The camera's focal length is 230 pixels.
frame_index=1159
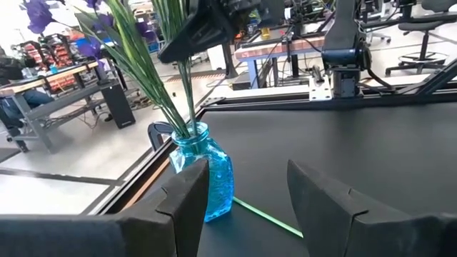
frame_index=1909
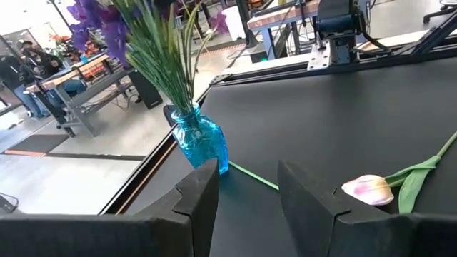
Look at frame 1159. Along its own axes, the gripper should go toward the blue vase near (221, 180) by 22 mm to the left and 101 mm down.
